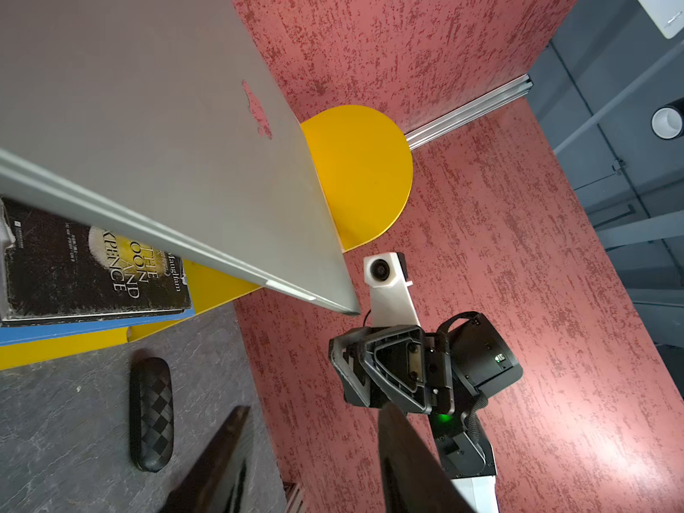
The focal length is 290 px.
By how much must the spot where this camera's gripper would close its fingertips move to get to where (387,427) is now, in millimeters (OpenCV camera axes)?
(22, -3, -9)

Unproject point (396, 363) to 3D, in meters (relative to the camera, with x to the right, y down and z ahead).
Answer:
(0.046, 0.088, 0.260)

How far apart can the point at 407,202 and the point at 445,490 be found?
80.4 centimetres

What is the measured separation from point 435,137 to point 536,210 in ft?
1.004

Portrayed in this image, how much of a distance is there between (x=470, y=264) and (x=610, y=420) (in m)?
0.434

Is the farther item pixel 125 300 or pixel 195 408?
pixel 195 408

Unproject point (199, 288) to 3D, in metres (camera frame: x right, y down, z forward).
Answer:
(-0.235, 0.049, 0.453)

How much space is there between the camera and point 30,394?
1.067 ft

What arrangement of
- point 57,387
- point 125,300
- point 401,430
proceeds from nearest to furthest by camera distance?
point 401,430 < point 125,300 < point 57,387

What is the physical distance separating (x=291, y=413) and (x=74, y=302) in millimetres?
710

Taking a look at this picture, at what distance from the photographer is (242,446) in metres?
0.080

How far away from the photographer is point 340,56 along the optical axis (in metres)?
0.441

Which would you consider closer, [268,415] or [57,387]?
[57,387]

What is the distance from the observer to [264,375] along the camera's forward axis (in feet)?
2.847

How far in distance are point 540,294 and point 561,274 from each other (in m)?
0.064

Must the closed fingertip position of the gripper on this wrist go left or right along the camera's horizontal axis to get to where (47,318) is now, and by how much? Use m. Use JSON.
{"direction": "left", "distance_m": 0.260}

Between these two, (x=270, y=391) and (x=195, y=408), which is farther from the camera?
(x=270, y=391)

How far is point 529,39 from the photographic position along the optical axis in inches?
23.90

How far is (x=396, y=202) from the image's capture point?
0.407m

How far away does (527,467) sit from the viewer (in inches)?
29.02

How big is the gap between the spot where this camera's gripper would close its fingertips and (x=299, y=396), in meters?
0.830

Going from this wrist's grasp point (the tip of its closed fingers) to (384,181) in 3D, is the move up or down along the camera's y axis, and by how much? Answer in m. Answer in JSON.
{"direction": "up", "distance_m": 0.148}

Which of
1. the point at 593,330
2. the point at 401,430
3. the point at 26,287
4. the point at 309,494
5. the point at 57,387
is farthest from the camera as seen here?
the point at 309,494

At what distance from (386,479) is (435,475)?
0.028m

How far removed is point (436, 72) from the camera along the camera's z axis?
58.1 centimetres

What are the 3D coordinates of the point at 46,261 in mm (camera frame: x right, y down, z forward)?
(-285, 4, 252)

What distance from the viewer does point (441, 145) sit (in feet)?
2.699
